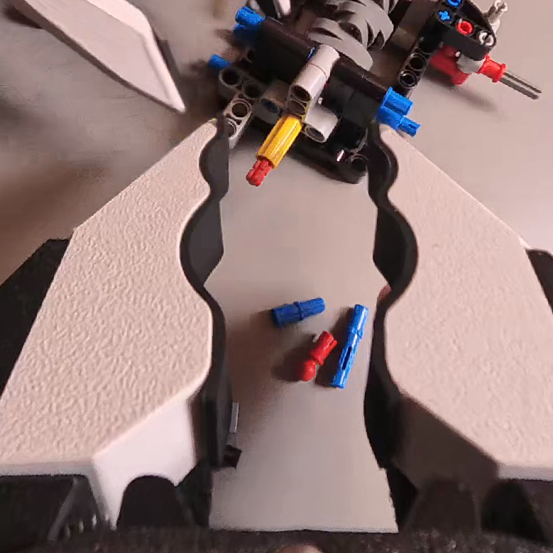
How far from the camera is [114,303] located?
8.5cm

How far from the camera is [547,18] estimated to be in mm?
215

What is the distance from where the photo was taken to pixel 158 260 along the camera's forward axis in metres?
0.092

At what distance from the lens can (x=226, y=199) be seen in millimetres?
179

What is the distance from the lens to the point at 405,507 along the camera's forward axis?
0.165m

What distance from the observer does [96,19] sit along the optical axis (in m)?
0.124

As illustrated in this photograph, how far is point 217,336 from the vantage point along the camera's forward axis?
8.1cm

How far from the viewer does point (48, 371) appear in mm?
77
